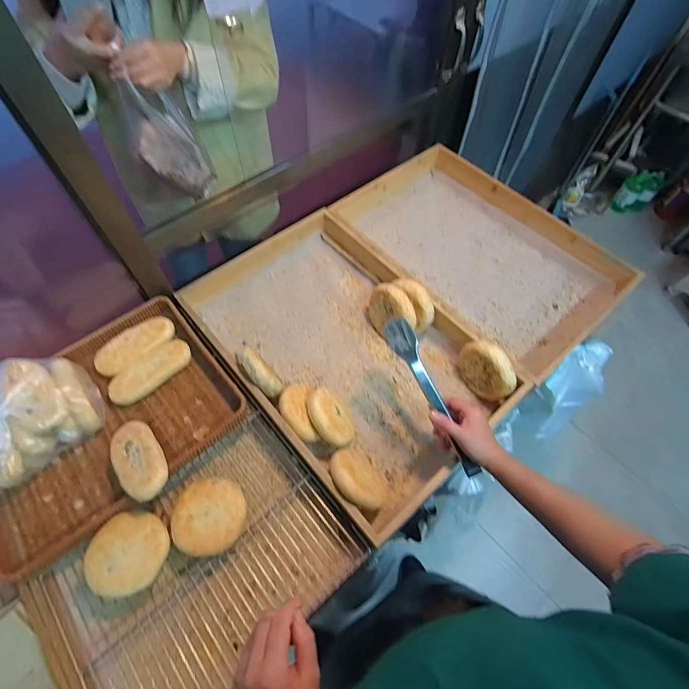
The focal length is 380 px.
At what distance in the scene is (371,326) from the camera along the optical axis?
837 millimetres

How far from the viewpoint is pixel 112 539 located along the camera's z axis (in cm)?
56.3

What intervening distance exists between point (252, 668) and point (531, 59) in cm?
153.9

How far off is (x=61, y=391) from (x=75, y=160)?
35.4 cm

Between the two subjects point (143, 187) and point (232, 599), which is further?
point (143, 187)

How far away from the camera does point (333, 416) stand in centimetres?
66.5

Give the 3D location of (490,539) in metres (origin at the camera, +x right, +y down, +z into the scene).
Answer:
(0.533, 0.709, 1.368)

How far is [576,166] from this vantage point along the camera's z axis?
6.990 ft

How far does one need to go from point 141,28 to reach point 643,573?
119.0 centimetres

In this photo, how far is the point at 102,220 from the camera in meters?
0.57

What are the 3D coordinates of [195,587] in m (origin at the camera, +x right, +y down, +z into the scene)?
(-0.227, 0.370, 0.574)

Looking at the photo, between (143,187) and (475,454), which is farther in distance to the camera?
(143,187)

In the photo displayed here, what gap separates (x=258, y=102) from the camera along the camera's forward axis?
3.013 feet

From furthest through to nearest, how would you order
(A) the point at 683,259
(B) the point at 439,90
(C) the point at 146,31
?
(A) the point at 683,259, (B) the point at 439,90, (C) the point at 146,31

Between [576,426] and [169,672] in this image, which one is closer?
[169,672]

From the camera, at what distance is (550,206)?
2.27 m

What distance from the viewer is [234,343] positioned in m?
0.81

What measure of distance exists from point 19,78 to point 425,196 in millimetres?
883

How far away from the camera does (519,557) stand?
1.33 metres

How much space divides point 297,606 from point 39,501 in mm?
497

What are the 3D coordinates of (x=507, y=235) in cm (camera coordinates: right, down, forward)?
(43.2, -28.9, 99.4)

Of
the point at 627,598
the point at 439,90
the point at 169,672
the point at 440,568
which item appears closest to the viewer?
the point at 627,598

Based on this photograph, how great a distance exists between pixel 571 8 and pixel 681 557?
1462 mm
